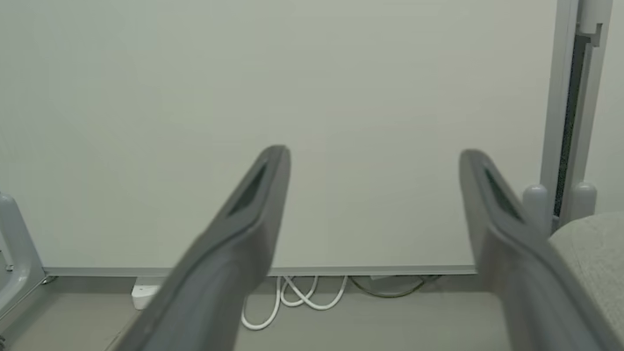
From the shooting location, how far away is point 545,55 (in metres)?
0.565

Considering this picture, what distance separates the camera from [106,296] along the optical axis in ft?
3.113

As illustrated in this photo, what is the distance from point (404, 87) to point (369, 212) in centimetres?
22.8

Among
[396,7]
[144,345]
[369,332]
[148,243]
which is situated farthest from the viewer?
[148,243]

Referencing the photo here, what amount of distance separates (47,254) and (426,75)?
79.1 cm

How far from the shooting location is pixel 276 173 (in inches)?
3.78

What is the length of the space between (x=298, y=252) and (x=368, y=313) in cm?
17.0

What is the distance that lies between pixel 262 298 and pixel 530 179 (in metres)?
0.543

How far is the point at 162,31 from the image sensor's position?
0.658 meters

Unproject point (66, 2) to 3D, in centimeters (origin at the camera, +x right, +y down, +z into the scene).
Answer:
(-36.1, -25.7, 66.6)

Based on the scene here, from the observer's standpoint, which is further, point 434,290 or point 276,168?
point 434,290

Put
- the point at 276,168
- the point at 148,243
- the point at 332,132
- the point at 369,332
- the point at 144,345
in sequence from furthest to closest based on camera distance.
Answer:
1. the point at 148,243
2. the point at 369,332
3. the point at 332,132
4. the point at 276,168
5. the point at 144,345

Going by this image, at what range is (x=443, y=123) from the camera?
641mm

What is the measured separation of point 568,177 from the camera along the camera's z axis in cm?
65.2

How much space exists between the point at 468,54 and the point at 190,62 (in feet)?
1.363

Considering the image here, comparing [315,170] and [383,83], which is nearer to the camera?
[383,83]

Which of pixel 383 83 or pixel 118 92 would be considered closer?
pixel 383 83

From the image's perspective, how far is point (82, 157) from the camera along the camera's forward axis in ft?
2.583

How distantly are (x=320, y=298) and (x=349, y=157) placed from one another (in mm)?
309

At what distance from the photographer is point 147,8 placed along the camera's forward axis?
25.43 inches

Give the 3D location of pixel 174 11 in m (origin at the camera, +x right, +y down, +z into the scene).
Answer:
(-0.199, -0.239, 0.641)

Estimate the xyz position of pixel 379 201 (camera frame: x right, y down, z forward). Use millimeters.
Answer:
(114, 43, 724)

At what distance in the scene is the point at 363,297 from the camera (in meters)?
0.840
